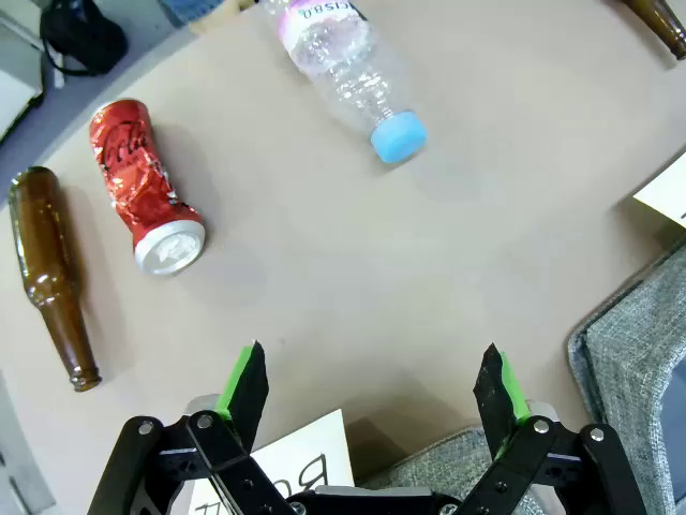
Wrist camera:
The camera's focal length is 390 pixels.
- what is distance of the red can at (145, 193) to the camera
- Approximately 23.1 cm
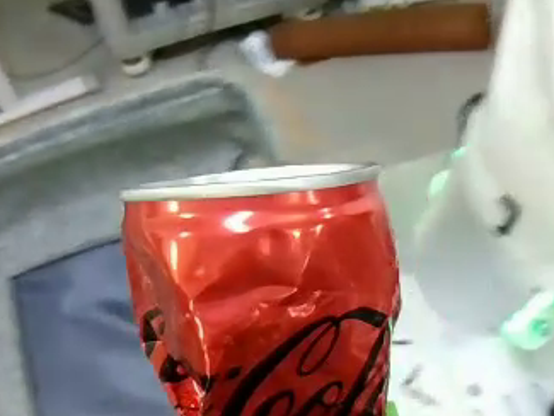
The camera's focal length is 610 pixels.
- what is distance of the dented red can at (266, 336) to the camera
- Approximately 9.8 cm
